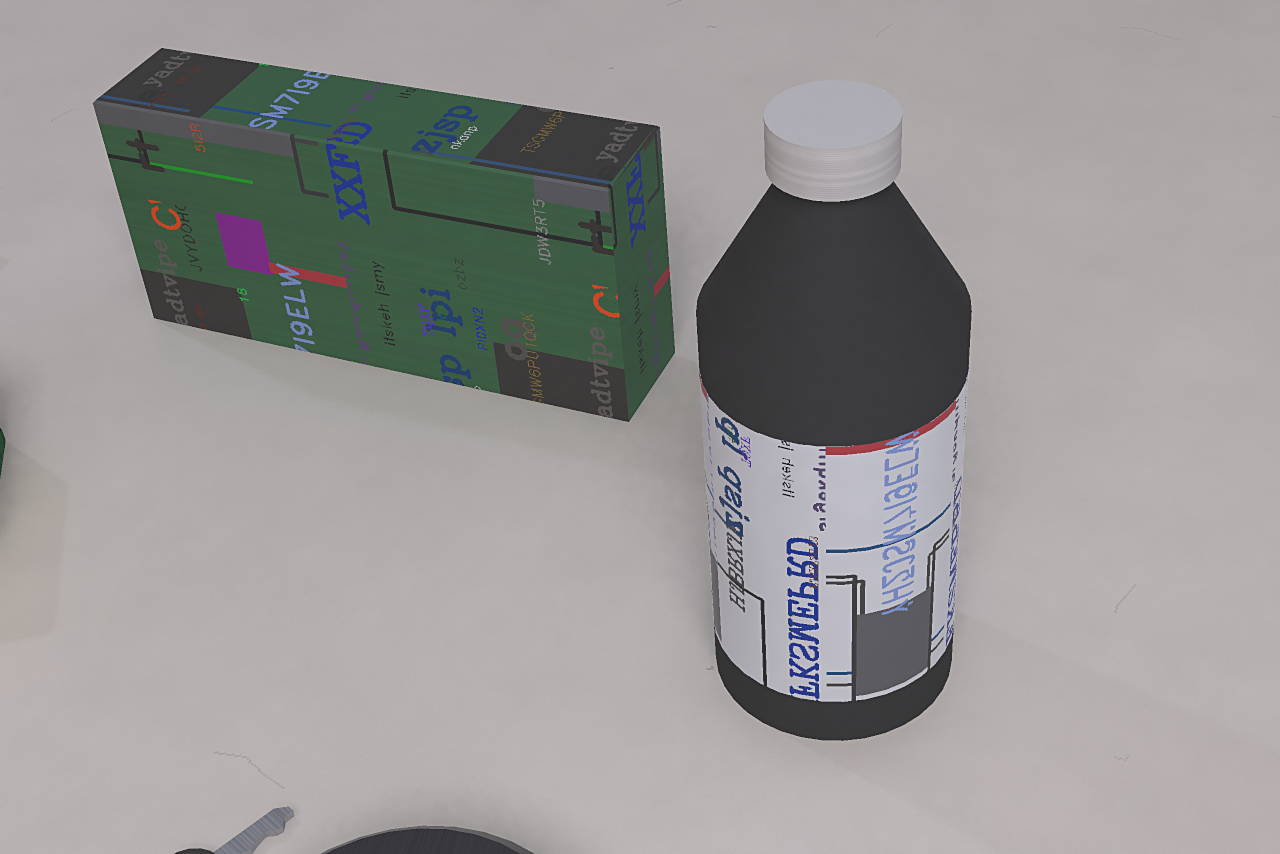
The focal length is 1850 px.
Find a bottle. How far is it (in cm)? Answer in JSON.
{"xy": [833, 429], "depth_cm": 41.5}
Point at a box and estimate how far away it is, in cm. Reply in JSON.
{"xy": [398, 226], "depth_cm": 57.7}
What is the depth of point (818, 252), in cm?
40.4
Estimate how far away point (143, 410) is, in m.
0.611
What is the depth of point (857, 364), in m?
0.407
